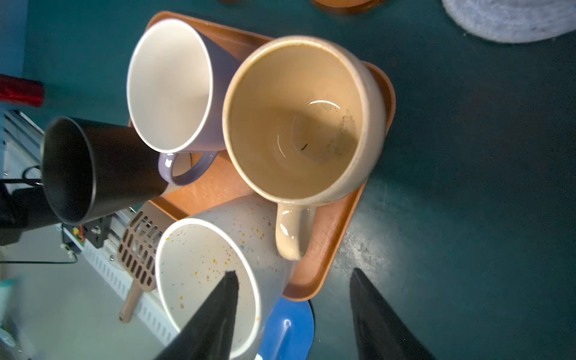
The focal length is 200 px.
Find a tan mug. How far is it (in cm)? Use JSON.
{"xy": [304, 115], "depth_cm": 19.6}
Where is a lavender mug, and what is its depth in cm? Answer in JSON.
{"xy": [181, 69], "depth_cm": 17.7}
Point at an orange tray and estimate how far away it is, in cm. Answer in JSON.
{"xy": [220, 185], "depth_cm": 24.1}
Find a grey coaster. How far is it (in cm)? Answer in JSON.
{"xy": [501, 20], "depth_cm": 14.1}
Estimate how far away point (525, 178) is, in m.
0.145
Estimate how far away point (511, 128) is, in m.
0.146
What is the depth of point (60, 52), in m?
0.351
